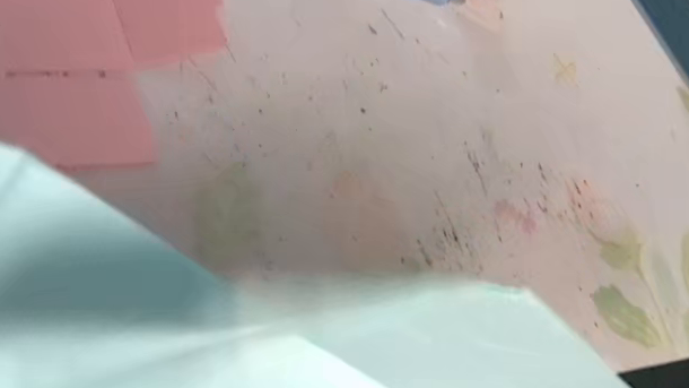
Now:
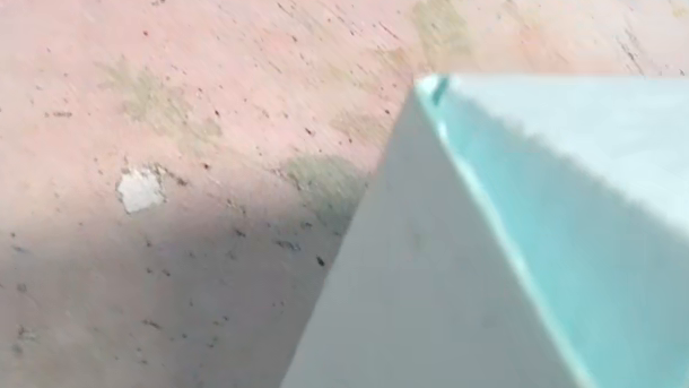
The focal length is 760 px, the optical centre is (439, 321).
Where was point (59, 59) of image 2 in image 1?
out of view
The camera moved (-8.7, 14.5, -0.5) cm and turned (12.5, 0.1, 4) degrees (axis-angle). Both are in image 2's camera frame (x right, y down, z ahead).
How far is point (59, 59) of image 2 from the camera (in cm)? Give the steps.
In image 1: out of view, so can't triangulate
Estimated depth ≈ 19.5 cm
